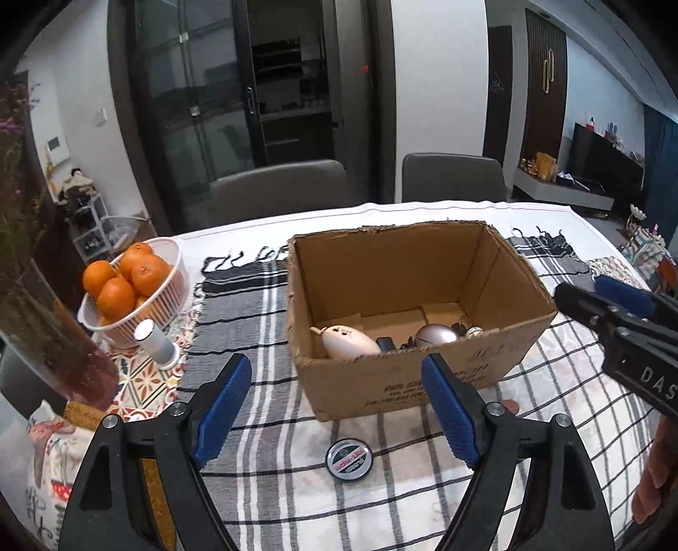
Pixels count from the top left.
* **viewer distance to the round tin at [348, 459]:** 22 centimetres
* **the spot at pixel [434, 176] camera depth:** 66 centimetres
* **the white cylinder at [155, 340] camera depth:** 29 centimetres
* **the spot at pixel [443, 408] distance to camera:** 8 centimetres
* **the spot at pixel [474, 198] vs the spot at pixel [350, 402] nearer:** the spot at pixel [350, 402]
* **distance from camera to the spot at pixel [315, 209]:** 64 centimetres
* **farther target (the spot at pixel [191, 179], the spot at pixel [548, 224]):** the spot at pixel [191, 179]
